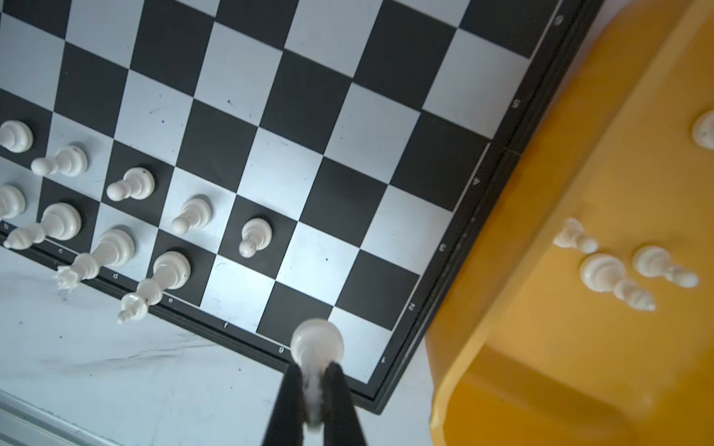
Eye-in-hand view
What depth does the camera see pixel x=73, y=189 at? Use centimetres.

16.5 cm

how far away is pixel x=371, y=188 from the camera in this shot
Use centimetres.

17.1 cm

What's the depth of pixel x=371, y=177 in this frame? Use centimetres.

16.9 cm

Relative to the camera, is pixel x=540, y=326 nearer than pixel x=350, y=171?

nope

I want to know how far pixel x=584, y=270 is from the camera. Use centimetres.

20.1 cm

Length of the straight line joining pixel x=371, y=188 and pixel x=540, y=326? Use centimetres.

13.1 cm

